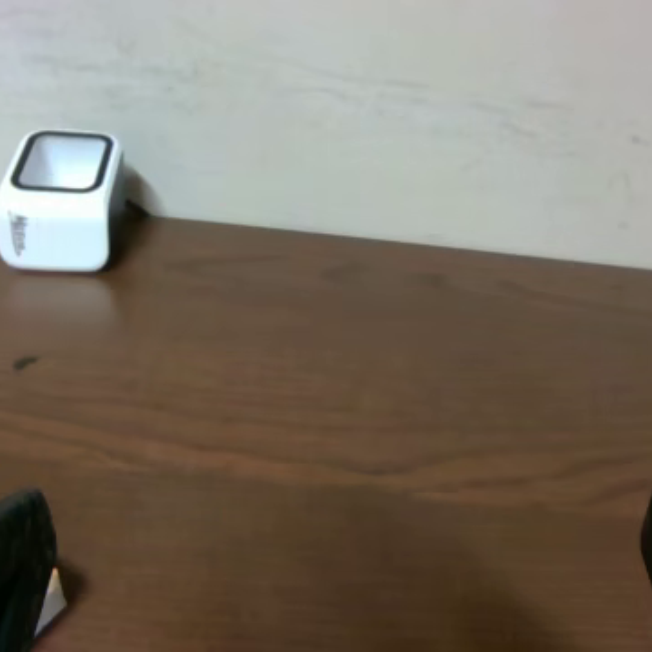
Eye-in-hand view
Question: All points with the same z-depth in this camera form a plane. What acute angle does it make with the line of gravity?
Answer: About 32°

